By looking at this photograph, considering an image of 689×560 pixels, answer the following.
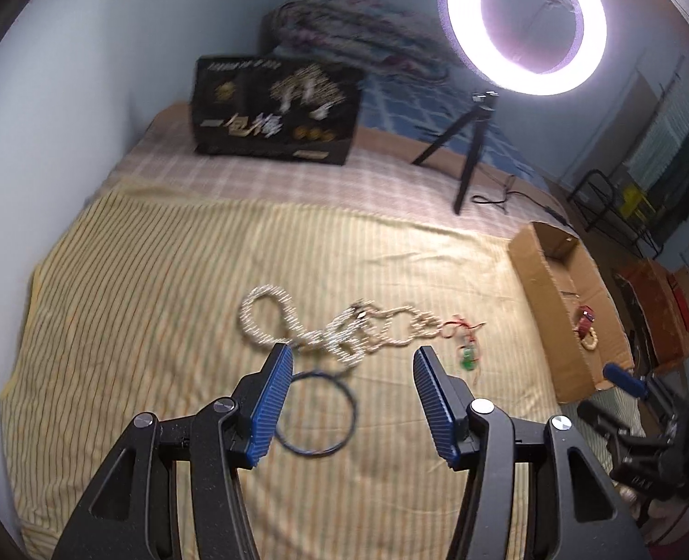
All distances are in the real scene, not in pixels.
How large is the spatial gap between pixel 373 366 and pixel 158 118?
0.535 m

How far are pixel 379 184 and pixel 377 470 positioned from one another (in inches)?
14.24

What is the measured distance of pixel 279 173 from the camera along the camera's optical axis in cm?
36.1

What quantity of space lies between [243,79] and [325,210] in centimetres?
21.7

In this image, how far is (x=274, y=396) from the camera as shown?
0.297 feet

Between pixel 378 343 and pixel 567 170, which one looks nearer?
pixel 378 343

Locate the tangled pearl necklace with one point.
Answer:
(335, 331)

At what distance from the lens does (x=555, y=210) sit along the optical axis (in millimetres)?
563

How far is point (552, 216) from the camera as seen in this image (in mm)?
533

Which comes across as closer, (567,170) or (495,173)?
(495,173)

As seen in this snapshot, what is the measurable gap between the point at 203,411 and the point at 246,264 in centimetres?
21.2

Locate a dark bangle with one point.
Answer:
(317,412)

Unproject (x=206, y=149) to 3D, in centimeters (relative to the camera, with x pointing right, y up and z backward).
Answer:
(-20.2, 19.0, -34.7)

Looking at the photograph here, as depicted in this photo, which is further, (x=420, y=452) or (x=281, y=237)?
(x=281, y=237)

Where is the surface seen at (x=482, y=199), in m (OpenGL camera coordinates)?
(0.253, 0.149, -0.463)

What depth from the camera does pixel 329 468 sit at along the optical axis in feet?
0.609

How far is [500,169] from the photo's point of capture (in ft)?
1.909

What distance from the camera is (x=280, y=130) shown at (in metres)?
0.346

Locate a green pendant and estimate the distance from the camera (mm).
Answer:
(467, 351), 271 mm

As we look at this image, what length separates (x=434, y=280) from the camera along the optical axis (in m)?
0.316
